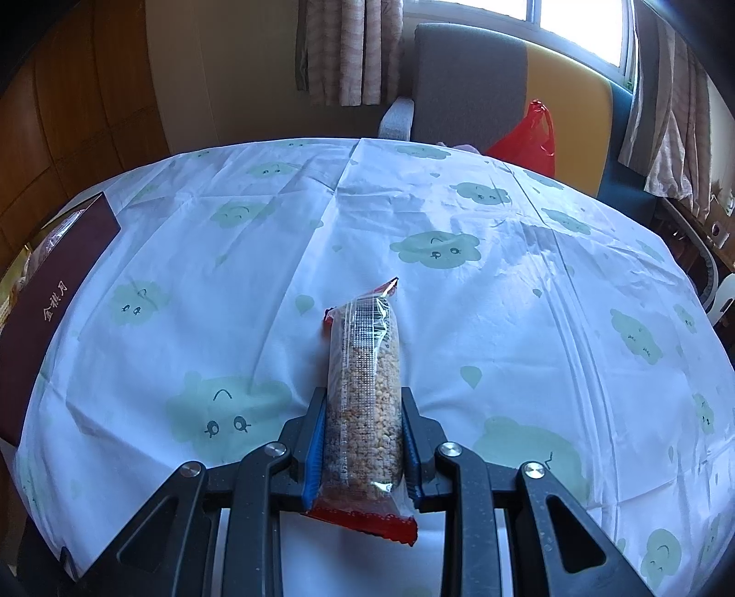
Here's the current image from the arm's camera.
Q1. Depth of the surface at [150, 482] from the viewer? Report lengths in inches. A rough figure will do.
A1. 4

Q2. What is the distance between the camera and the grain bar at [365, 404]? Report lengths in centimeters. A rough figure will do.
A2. 10

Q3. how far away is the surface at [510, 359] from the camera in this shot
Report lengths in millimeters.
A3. 138

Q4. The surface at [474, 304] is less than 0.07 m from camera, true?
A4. Nope.

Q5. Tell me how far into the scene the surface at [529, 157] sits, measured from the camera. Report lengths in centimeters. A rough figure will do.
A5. 45

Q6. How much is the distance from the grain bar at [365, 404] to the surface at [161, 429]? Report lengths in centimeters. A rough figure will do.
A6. 11

